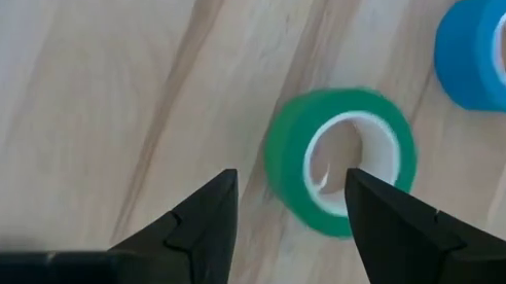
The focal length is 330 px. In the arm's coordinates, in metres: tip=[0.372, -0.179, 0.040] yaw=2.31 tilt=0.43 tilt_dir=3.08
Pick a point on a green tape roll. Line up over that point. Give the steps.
Green tape roll: pixel (341, 160)
Going straight down, the gripper lands at: (254, 160)
Error right in the picture ≈ 0.044 m
Error up in the picture ≈ -0.002 m
Picture right, in the arm's axes = (cos(yaw), sin(yaw)) = (cos(2.31), sin(2.31)) = (-0.674, 0.739)
Picture up, in the arm's axes = (-sin(yaw), cos(yaw)) = (-0.739, -0.674)
Move = error right · picture right + error up · picture up = 0.044 · (-0.674, 0.739) + (-0.002) · (-0.739, -0.674) = (-0.028, 0.034) m
Target = tip + move = (0.372, -0.179) + (-0.028, 0.034) = (0.344, -0.145) m
Length of the move = √((-0.028)² + 0.034²) = 0.044 m
Lined up already (within 0.02 m)? 0.044 ≥ 0.02, so no
